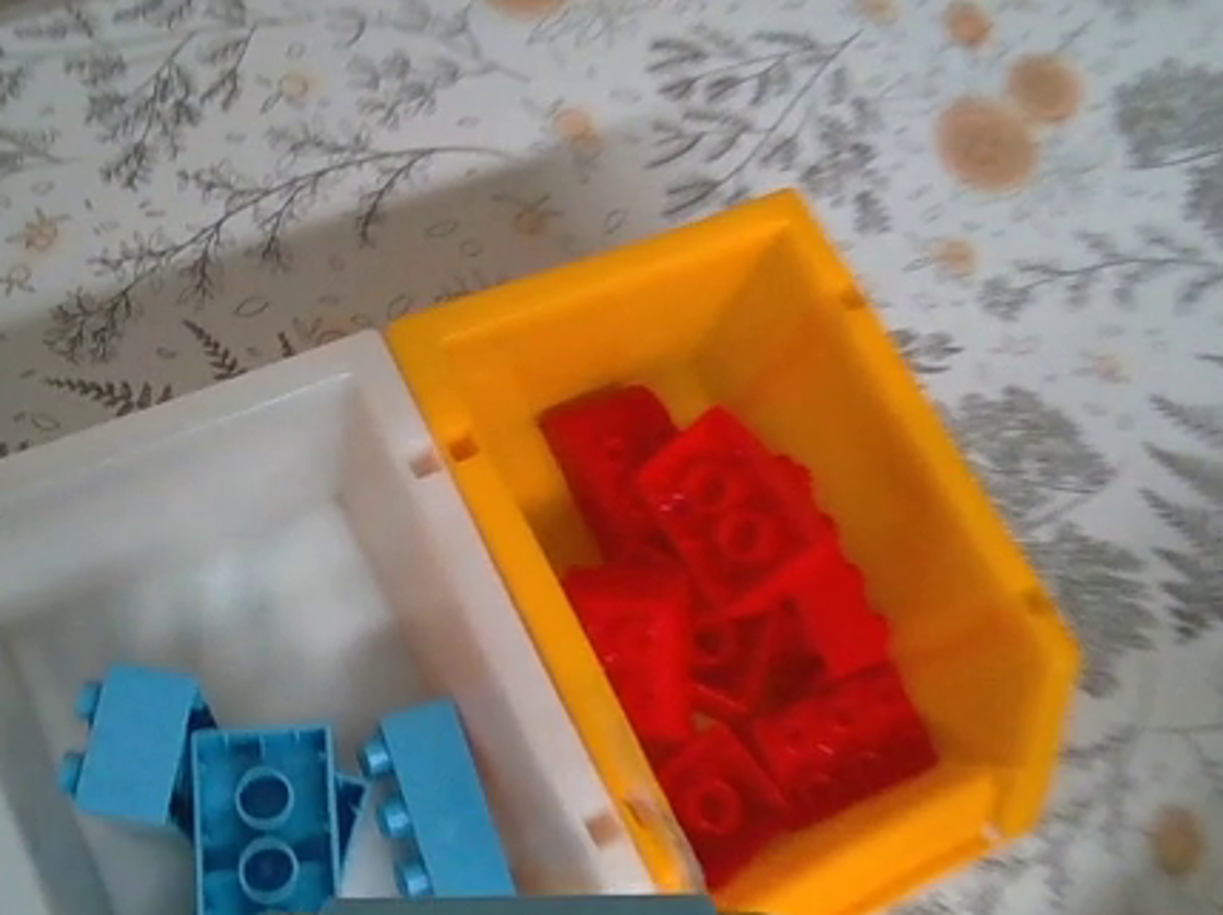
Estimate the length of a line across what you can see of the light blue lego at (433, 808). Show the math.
Physical span ≈ 2.7 cm
Edges: (380, 826), (483, 793)
Span in pixels = sqrt((483 - 380)^2 + (826 - 793)^2) = 108 px
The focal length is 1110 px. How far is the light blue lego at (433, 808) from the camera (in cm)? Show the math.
Distance = focal length * physical span / span in pixels = 1110 * 2.7 / 108 = 27.8 cm
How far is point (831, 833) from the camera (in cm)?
28.8
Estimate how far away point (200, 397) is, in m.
0.24
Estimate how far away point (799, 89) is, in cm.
40.1
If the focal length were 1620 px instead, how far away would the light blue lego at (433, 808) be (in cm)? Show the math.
Distance = focal length * physical span / span in pixels = 1620 * 2.7 / 108 = 40.5 cm
